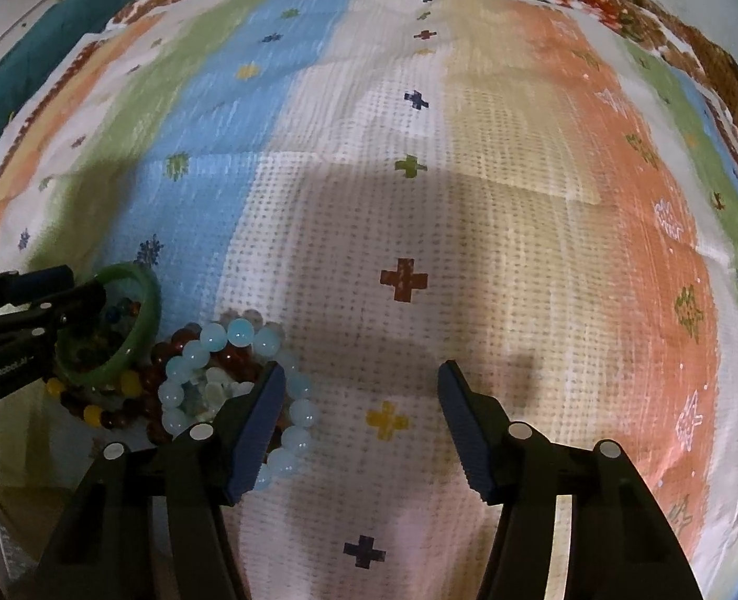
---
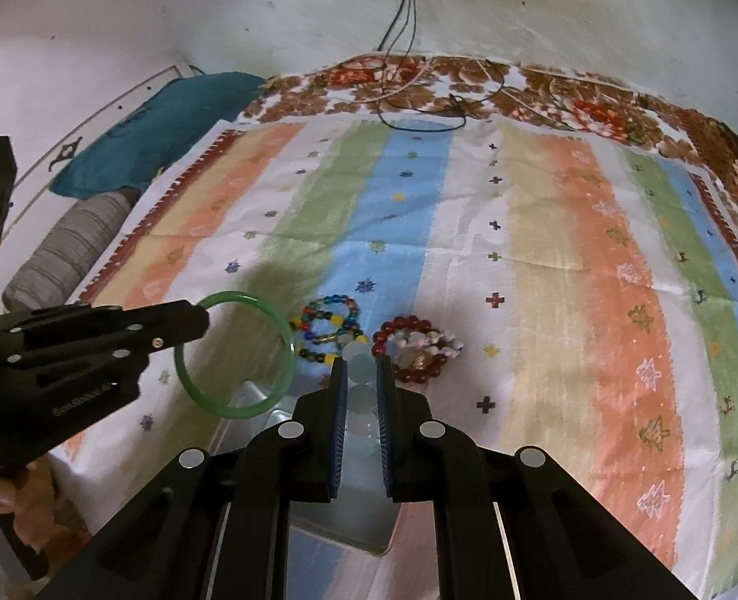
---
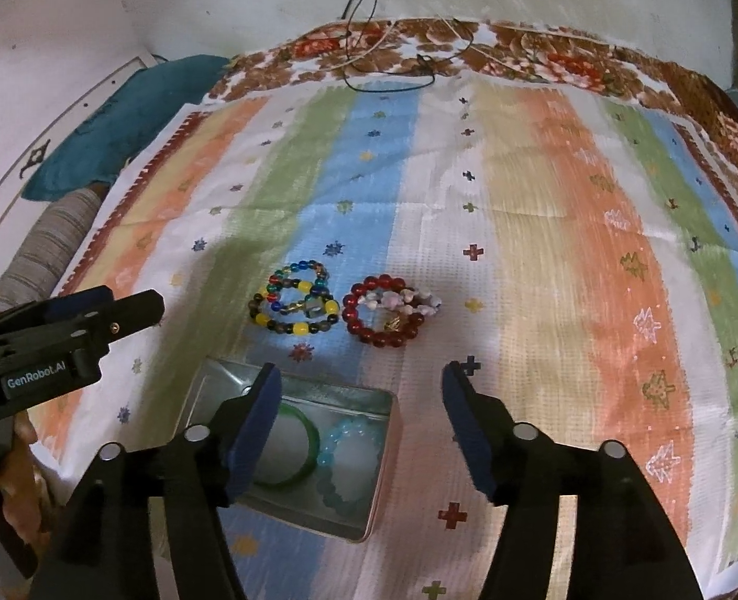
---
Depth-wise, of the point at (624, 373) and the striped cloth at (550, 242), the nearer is the point at (624, 373).
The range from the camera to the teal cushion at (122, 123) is 539 millimeters.
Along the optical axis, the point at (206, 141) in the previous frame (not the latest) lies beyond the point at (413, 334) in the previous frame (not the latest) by 394 millimeters.
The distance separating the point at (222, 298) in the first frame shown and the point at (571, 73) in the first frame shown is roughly 335 millimeters.
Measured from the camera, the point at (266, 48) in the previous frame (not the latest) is 801 millimeters away.
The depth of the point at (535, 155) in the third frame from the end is 157 millimeters.
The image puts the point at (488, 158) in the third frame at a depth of 367 millimeters.
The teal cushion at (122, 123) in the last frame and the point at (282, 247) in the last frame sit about 676 millimeters from each other.
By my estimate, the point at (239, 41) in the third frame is 741 millimeters from the camera.
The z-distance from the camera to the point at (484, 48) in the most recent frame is 554 millimeters.
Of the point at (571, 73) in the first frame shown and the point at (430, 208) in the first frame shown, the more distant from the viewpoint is the point at (571, 73) in the first frame shown.
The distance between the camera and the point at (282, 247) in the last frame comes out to 348 millimeters.
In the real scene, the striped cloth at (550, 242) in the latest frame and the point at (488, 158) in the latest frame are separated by 151 millimeters, point to point.
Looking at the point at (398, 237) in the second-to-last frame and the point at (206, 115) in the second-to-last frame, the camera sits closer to the point at (398, 237) in the second-to-last frame.
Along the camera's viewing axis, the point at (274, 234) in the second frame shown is 436 millimeters out.
